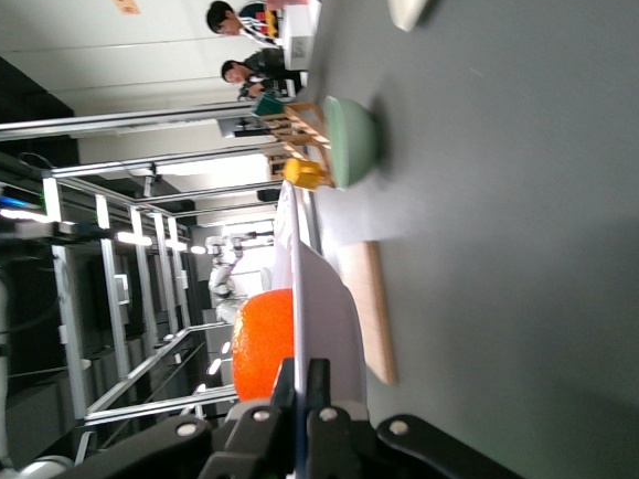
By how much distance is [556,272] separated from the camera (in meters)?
0.250

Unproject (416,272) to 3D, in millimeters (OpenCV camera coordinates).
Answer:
(117, 39, 511)

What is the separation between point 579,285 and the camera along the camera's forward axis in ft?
0.761

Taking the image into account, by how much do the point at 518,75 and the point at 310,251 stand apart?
0.178 metres

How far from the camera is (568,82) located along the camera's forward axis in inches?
8.65

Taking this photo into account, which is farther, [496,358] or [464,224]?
[464,224]

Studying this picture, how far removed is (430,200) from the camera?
0.436m

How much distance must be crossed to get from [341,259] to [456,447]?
34.91 inches

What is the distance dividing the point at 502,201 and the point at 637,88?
125mm

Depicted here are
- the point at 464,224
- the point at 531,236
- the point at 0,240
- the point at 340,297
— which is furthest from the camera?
the point at 0,240

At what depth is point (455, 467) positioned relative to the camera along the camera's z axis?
9.5 centimetres

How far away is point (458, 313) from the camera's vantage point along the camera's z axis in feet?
1.321

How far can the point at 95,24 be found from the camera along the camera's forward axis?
12.495 feet

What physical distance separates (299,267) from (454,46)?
0.257m

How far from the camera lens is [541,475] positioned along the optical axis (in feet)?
0.958

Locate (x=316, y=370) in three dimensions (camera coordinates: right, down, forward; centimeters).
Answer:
(-0.1, 4.6, 14.9)

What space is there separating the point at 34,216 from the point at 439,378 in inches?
28.74

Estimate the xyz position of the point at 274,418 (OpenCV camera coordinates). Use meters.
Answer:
(-0.012, 0.049, 0.117)

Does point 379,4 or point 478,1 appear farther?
point 379,4

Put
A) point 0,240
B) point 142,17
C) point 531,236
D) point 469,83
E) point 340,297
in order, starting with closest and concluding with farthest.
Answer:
point 340,297, point 531,236, point 469,83, point 0,240, point 142,17

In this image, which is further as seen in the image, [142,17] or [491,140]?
[142,17]

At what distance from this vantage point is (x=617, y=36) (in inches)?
7.36

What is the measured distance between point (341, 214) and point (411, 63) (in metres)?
0.557
